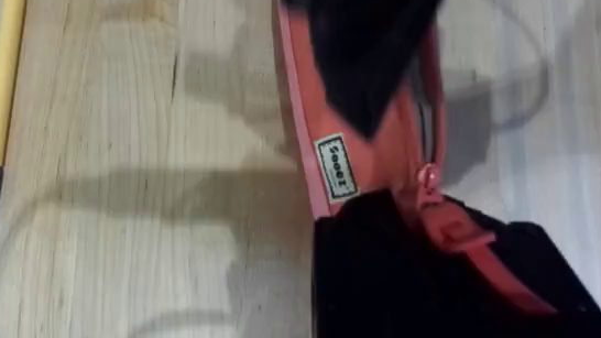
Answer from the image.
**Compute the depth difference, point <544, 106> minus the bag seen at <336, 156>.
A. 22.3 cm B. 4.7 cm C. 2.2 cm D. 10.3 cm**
D

